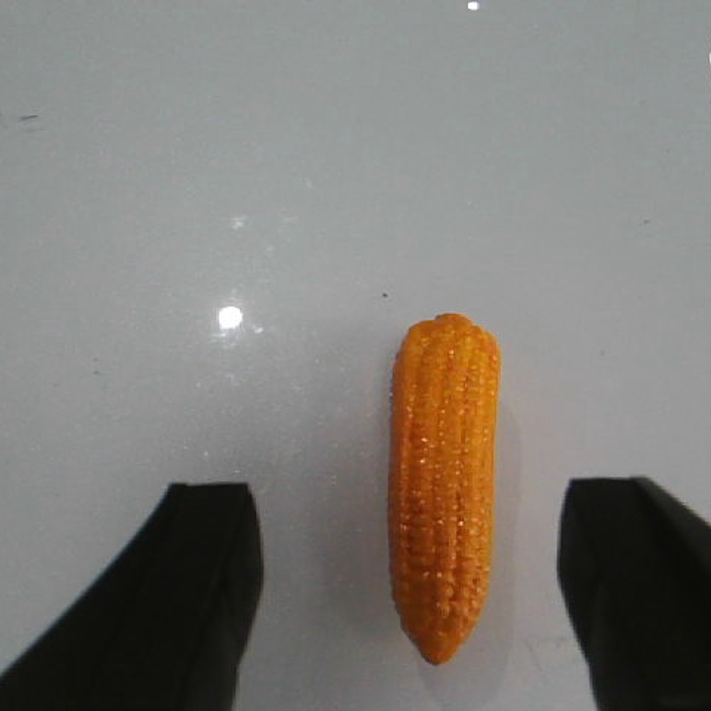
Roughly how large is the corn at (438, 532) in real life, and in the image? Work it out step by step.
Physical span ≈ 13.5 cm
Edges: (433, 662), (448, 315)
Apparent span = √((448 - 433)² + (662 - 315)²) = 347 px
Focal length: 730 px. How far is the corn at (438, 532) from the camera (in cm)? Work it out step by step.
Distance from the camera = focal length × physical span / apparent span = 730 × 13.5 / 347 = 28.4 cm
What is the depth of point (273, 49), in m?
0.45
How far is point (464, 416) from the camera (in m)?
0.29
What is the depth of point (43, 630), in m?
0.29
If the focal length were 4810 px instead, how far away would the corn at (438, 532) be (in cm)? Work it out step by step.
Distance from the camera = focal length × physical span / apparent span = 4810 × 13.5 / 347 = 187.1 cm
